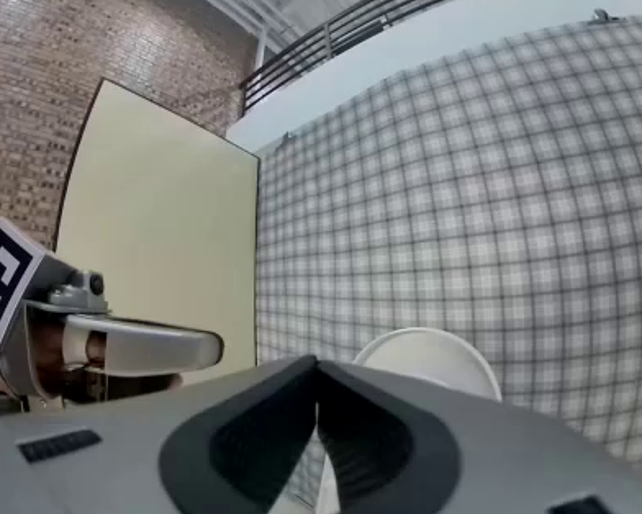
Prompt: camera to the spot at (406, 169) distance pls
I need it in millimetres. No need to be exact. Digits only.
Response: 701

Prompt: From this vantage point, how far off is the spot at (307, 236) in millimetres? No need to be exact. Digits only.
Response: 978

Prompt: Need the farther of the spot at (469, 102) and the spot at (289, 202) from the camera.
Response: spot at (289, 202)

